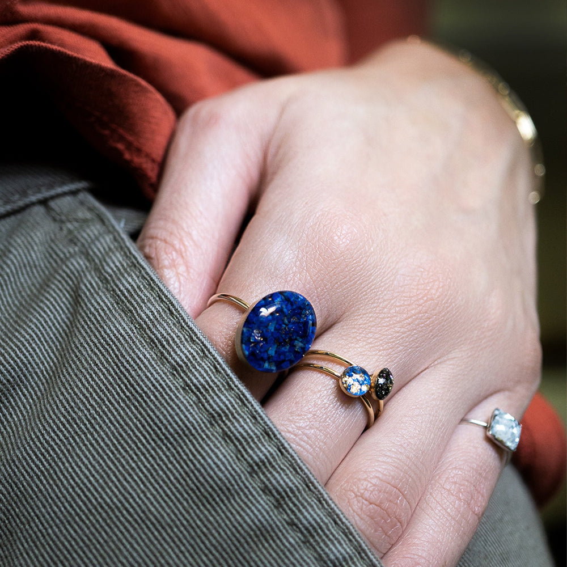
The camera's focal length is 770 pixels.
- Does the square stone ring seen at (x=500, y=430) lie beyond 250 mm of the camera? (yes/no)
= no
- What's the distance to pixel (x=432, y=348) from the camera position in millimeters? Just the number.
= 158
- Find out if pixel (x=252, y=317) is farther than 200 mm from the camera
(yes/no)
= no
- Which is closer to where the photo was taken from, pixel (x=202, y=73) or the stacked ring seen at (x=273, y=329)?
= stacked ring seen at (x=273, y=329)
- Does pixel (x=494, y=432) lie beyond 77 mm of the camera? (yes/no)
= yes
